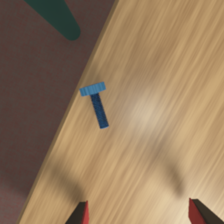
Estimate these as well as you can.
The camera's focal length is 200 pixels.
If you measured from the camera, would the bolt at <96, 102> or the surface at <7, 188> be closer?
It looks like the bolt at <96, 102> is nearer.
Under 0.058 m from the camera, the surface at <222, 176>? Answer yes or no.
no
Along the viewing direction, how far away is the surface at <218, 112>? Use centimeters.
About 10.1 cm from the camera.
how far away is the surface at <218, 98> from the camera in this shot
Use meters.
Estimated at 0.100 m.
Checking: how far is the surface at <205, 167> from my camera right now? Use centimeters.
About 10.7 cm from the camera.
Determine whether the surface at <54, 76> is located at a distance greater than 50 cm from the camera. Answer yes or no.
yes
